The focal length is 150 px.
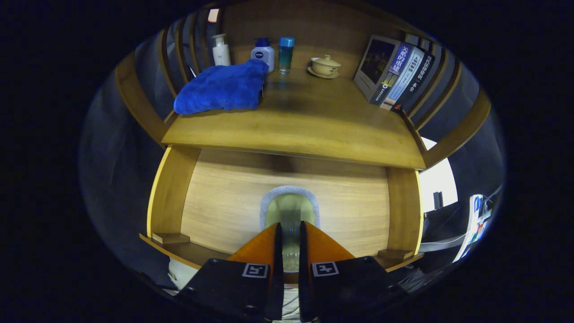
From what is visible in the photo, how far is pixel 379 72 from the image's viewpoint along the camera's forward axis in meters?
0.22

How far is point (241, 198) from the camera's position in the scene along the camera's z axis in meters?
0.29

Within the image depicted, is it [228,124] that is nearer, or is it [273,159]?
[228,124]

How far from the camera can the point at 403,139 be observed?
25.0 centimetres

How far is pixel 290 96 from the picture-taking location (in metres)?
0.27

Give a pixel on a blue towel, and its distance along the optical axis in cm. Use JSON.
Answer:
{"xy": [221, 88], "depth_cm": 18.3}

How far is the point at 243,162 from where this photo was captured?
32.0cm

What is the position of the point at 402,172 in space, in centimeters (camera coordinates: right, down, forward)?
(26.1, 1.4, 27.3)

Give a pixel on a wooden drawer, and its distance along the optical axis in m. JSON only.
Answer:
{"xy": [224, 202], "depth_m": 0.278}

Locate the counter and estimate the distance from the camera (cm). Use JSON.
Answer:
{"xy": [314, 130], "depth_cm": 22.9}

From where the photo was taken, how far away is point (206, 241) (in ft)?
0.78

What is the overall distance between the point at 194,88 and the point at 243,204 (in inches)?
10.93

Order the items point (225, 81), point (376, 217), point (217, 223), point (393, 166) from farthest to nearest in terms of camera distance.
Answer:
point (376, 217)
point (217, 223)
point (393, 166)
point (225, 81)

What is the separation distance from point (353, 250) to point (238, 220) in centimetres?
26.3

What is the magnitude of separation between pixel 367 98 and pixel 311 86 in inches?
5.83

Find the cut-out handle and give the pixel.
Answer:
(291,278)

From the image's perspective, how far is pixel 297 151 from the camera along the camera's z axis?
20.7cm

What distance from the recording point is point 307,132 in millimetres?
225

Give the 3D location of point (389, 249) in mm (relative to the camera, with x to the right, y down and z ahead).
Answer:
(246, 233, 246)

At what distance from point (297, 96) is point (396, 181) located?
32.4 cm

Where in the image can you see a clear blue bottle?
(285, 55)

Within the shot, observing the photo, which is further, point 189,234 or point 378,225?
point 378,225

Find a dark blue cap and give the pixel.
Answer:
[262,42]
